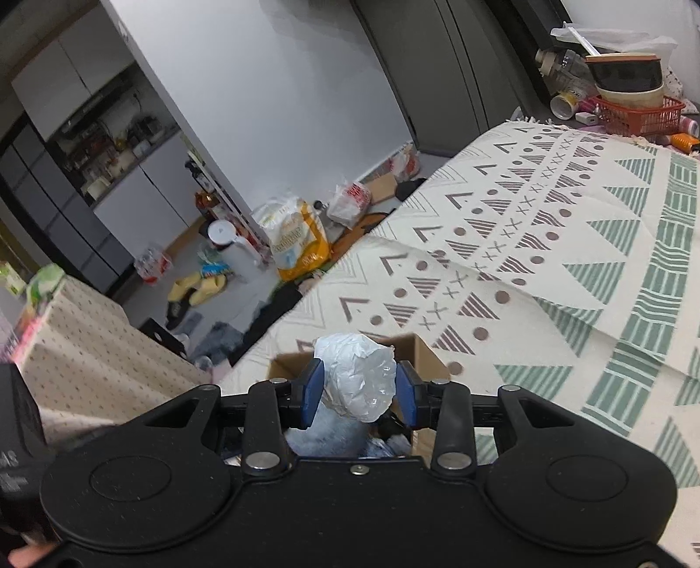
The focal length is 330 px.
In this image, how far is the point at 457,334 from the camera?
0.334 m

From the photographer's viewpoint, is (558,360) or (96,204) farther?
(96,204)

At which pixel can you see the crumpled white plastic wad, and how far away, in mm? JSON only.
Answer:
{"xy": [359, 382], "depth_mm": 137}

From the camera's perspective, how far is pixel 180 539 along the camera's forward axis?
0.032 m

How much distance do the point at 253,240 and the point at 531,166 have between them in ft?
4.207

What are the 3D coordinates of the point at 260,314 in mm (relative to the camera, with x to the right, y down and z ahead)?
(-329, 87, 1054)

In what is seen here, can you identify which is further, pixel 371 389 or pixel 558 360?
pixel 558 360

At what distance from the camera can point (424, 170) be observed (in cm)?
143.4

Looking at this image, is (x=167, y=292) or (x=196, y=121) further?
(x=167, y=292)

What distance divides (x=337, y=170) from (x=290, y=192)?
30.6 centimetres

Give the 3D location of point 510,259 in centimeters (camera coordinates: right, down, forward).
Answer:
(18.3, -3.6, 36.5)

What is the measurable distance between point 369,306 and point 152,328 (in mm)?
1138

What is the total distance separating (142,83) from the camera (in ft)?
5.791

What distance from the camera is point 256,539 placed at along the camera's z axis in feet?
0.120

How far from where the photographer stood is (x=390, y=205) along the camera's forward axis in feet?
4.428

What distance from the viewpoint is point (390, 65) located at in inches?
49.59

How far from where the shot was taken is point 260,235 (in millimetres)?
1417

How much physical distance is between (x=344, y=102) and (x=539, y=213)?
1179 mm
